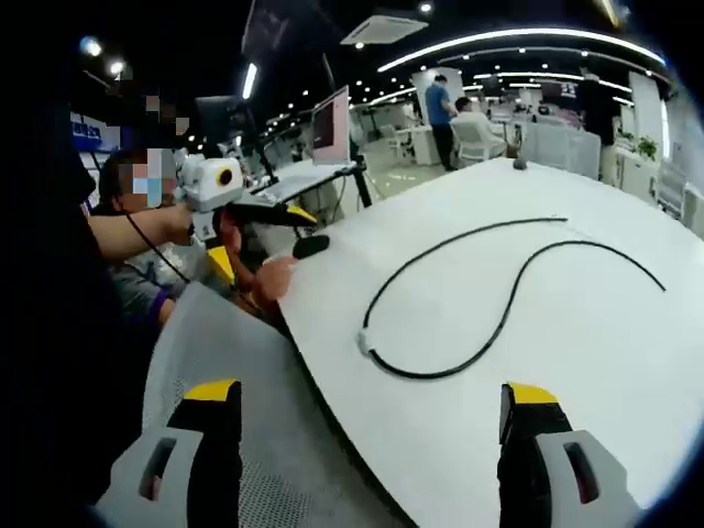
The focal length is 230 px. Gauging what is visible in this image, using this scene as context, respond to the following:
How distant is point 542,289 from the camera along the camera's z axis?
0.905ft

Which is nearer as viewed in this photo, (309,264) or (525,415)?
(525,415)

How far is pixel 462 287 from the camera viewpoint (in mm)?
334

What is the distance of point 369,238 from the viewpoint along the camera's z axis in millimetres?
530

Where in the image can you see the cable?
(504, 317)

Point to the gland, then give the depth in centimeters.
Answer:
(361, 344), 30.1 centimeters

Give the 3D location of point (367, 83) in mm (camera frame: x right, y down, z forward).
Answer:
(144, -4602, 4253)

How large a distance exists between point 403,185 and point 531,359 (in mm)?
3083

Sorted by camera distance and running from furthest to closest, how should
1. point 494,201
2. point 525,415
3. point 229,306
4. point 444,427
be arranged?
point 494,201, point 229,306, point 444,427, point 525,415

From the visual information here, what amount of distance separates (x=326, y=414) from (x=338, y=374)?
6.3cm

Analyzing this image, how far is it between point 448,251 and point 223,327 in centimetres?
39.3

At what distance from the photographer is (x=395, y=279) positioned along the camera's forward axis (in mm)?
389

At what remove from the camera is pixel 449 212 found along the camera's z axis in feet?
1.759

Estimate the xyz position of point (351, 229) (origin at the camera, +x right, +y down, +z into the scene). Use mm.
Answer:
(-27, -112, 591)

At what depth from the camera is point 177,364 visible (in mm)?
169

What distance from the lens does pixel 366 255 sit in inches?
18.64

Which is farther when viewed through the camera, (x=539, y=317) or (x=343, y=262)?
(x=343, y=262)

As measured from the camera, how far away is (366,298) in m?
0.371

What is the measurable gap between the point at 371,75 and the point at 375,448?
6.200 m
